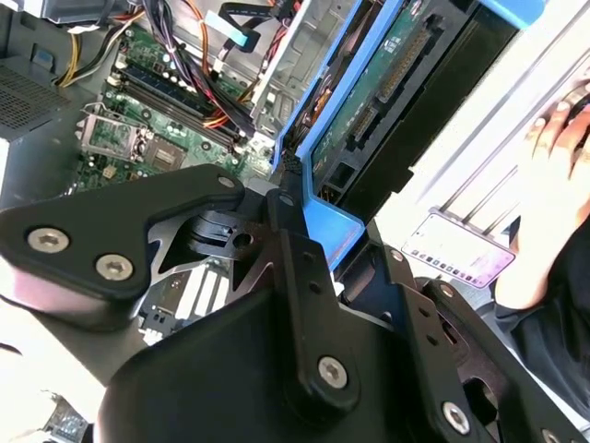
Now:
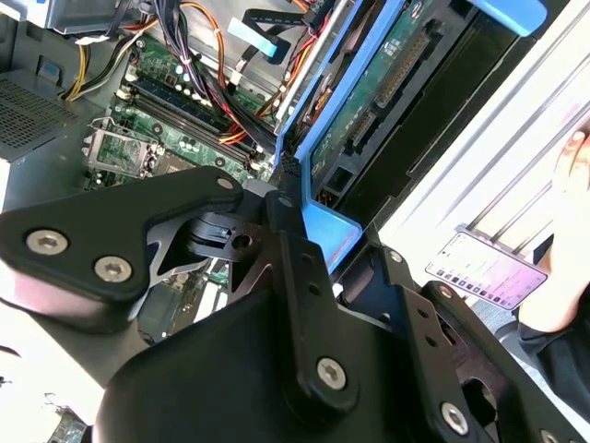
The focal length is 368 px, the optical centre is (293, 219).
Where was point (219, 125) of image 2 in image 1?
[204, 110]
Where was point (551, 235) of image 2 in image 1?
[518, 217]
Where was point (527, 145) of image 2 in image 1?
[494, 131]
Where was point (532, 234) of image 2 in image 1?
[500, 216]
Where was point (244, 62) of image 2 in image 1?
[226, 51]
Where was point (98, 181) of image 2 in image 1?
[90, 164]
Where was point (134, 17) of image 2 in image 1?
[123, 7]
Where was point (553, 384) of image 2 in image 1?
[526, 360]
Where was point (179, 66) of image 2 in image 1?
[166, 55]
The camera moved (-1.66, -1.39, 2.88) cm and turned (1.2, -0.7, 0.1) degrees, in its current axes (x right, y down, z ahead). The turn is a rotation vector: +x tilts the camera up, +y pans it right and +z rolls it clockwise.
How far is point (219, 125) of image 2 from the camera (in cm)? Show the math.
Same point in image 1: (204, 110)
Lens distortion: small
Without the rotation = (204, 110) rotated by (-1.2, 0.7, -0.1) degrees = (209, 119)
Shift in x = 209 − 219 = -10 px
Pixels from centre = 209 − 293 = -84 px
Depth = (focal length × move right − pixels from centre × move ahead) / shift = (368 × (-1.66) − (-84) × 2.88) / (-10) = (-610.88 − (-241.92)) / (-10) = -368.96 / (-10) = 36.9 cm
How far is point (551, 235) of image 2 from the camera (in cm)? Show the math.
Same point in image 1: (518, 217)
Lens distortion: small
Without the rotation = (518, 217) rotated by (-1.2, 0.7, -0.1) degrees = (524, 224)
Shift in x = 524 − 551 = -27 px
Pixels from centre = 524 − 293 = 231 px
Depth = (focal length × move right − pixels from centre × move ahead) / shift = (368 × (-1.66) − 231 × 2.88) / (-27) = (-610.88 − 665.28) / (-27) = -1276.16 / (-27) = 47.3 cm
